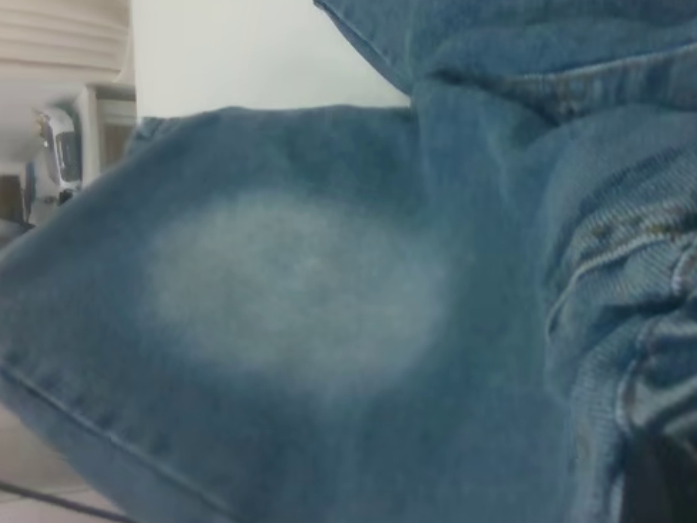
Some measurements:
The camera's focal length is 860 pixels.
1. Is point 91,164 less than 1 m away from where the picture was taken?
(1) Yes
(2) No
(2)
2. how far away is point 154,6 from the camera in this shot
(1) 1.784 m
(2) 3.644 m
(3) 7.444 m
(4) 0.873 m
(4)
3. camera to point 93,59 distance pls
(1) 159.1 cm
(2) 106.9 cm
(2)
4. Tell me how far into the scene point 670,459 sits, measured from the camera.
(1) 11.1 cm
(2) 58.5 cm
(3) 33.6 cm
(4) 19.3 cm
(1)
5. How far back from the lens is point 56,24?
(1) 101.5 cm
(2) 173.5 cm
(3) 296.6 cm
(1)
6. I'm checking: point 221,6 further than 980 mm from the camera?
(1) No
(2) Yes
(1)
